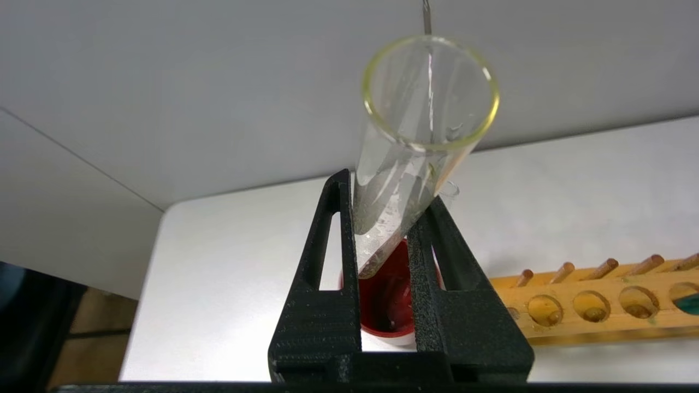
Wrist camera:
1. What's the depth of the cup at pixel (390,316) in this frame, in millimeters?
Around 351 millimeters
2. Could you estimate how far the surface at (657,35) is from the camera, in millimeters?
Around 299 millimeters
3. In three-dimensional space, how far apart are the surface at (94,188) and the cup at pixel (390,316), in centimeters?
Around 43.0 centimeters
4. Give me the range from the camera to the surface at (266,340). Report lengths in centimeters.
Around 38.0 centimeters
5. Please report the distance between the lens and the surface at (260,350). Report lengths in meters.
Around 0.377 meters
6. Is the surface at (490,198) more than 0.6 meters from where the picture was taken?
No
